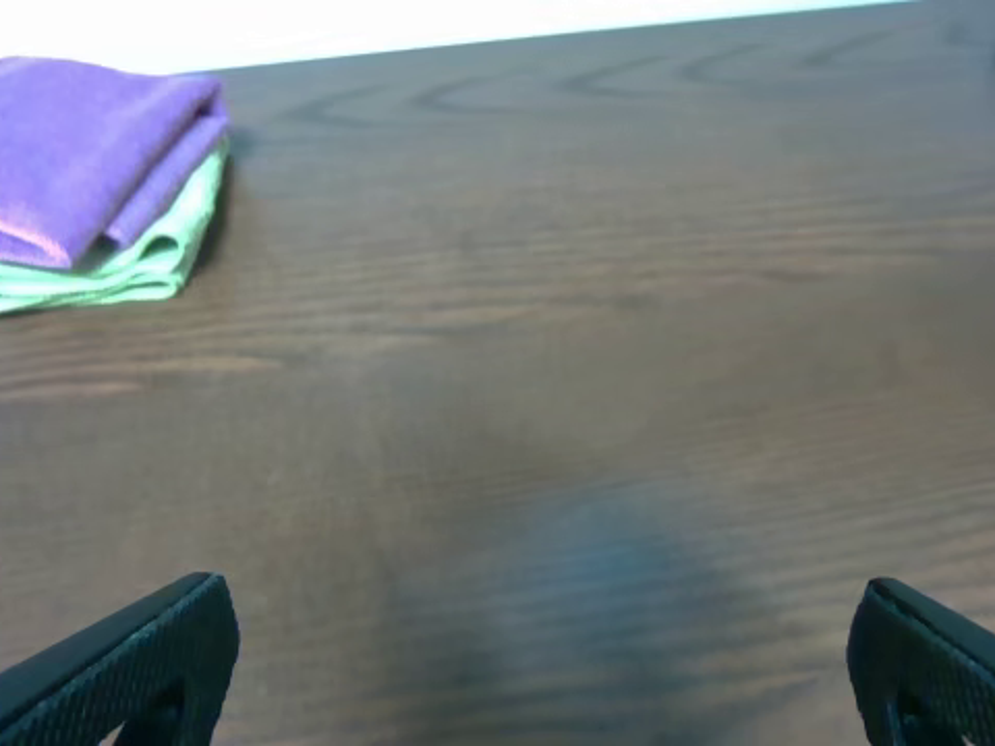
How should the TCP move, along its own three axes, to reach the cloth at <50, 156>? 23.9 cm left, then 2.5 cm up, then 27.0 cm forward.
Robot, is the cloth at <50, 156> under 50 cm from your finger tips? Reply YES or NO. YES.
